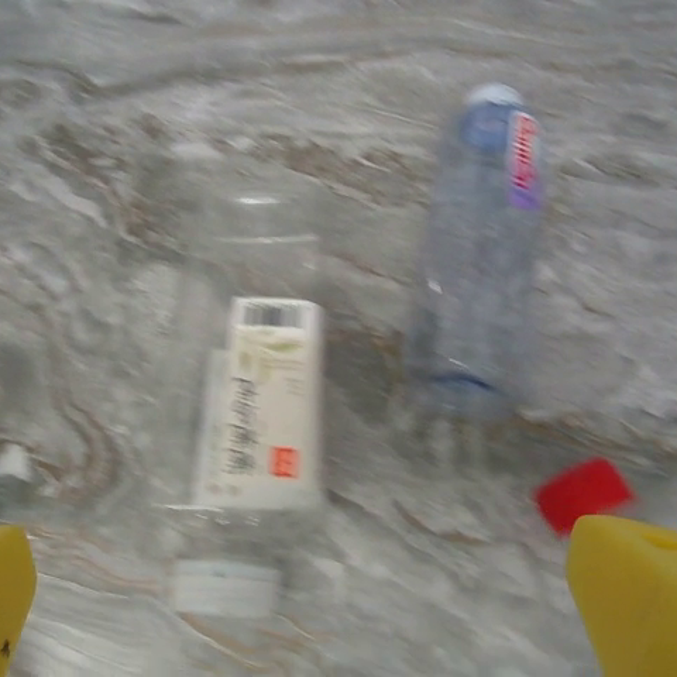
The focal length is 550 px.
<question>Fill the blank with right or left so the sentence is incorrect for the camera view: 'The gripper is not to the ___ of the red cap near (584, 494).'</question>
<answer>left</answer>
<question>If the red cap near (584, 494) must end up exactly halfway across the photo, which way does it travel, right or left?</question>
<answer>left</answer>
